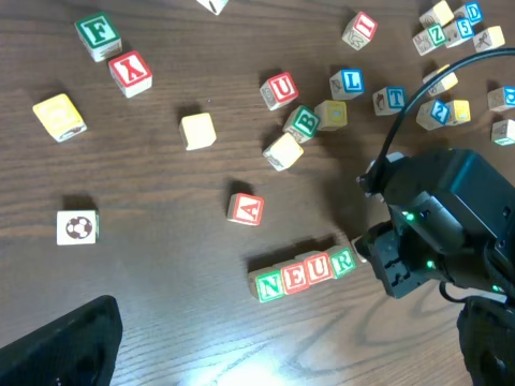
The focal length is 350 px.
**Question:** Determine whether the red-lettered cube at <245, 212> is down or up from the yellow cube at <196, 130> in the image.
**Answer:** down

**Question:** is the yellow cube at <196, 130> narrow enough for a gripper opening of 0.77 inches?
**Answer:** no

**Question:** is the red-lettered cube at <245, 212> too wide for a gripper opening of 0.5 inches?
**Answer:** yes

